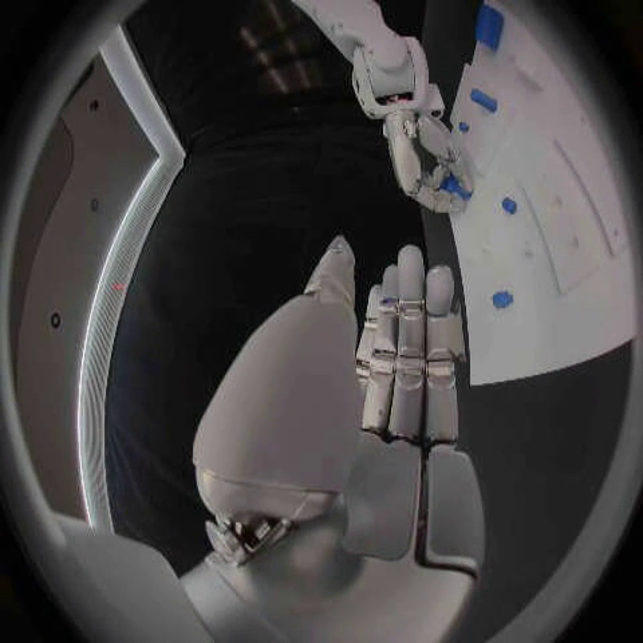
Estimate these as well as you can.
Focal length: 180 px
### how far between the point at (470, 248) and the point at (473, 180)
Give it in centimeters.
~8.8 cm

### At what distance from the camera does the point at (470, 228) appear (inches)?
~8.6 in

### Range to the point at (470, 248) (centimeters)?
~22.2 cm

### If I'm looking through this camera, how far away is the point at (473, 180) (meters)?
~0.192 m

